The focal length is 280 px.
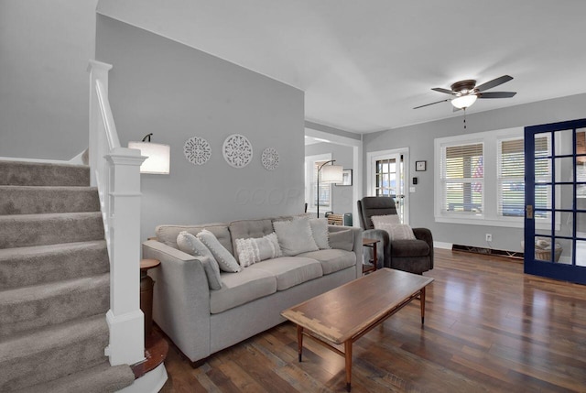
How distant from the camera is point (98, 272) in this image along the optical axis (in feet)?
5.90

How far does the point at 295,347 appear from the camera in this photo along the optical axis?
2086 millimetres

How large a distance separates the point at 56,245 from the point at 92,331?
724 mm

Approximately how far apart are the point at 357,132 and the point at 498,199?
124 inches

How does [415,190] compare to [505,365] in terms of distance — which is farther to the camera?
[415,190]

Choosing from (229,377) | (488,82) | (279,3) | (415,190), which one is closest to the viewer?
(229,377)

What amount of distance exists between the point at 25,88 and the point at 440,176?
6498 mm

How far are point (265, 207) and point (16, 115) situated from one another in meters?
2.98

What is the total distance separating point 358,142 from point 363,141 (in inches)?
7.8

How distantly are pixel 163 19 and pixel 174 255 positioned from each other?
6.84 feet

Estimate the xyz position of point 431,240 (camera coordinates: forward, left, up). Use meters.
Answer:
(3.84, -1.91, -0.60)

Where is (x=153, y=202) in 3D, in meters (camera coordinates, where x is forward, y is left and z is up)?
(2.70, 1.35, -0.06)

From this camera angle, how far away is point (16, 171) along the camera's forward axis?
6.94 ft

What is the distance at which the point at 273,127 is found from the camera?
3779mm

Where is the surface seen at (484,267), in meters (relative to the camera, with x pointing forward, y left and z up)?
(4.18, -2.87, -1.07)

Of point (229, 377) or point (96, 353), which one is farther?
point (229, 377)

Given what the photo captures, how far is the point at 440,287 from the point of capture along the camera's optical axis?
3338 millimetres

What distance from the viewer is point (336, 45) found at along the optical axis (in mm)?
2891

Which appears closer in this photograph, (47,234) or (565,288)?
(47,234)

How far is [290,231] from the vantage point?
3064 mm

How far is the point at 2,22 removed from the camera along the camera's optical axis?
273 cm

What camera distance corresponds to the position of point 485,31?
104 inches

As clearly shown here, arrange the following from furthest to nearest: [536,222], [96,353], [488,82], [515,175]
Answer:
[515,175], [536,222], [488,82], [96,353]
